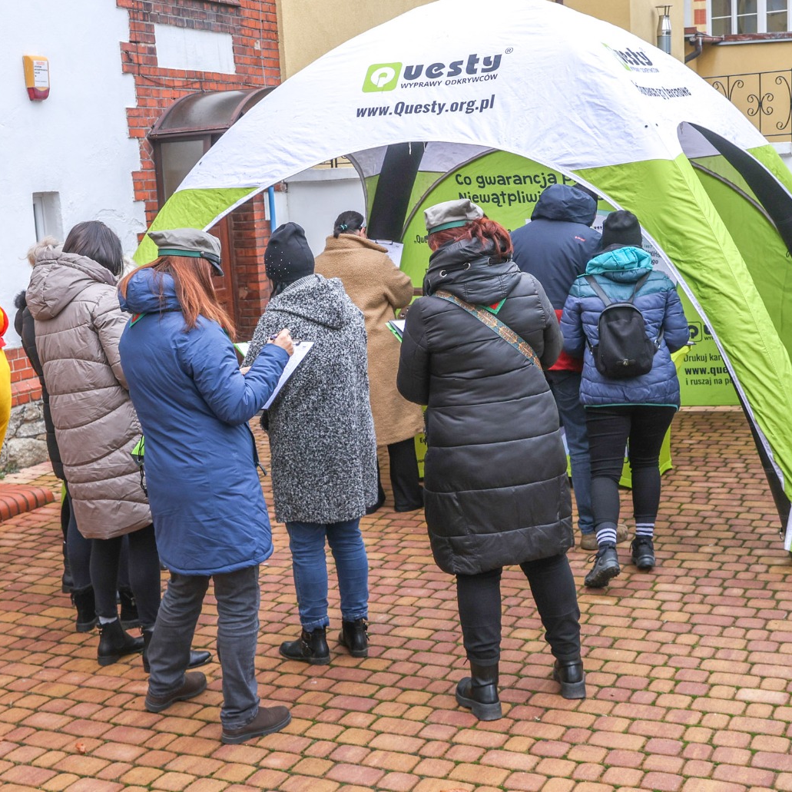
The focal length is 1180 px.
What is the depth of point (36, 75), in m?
8.438
